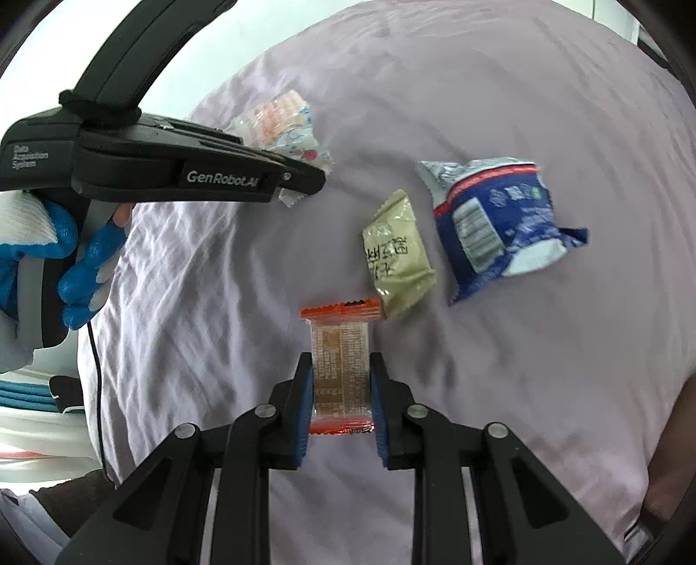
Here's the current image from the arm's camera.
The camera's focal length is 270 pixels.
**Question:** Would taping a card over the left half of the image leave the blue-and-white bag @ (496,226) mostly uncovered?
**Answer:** yes

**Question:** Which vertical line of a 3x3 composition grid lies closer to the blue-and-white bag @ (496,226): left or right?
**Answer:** right

